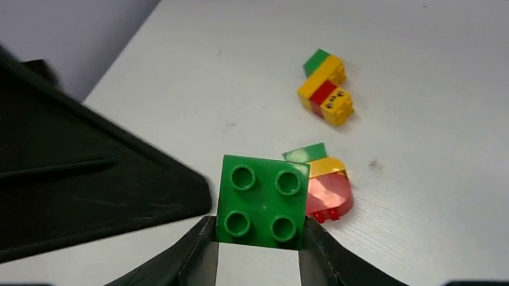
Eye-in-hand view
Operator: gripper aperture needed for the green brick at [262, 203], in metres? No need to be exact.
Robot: 0.03
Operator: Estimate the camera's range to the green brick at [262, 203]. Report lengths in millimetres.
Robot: 130
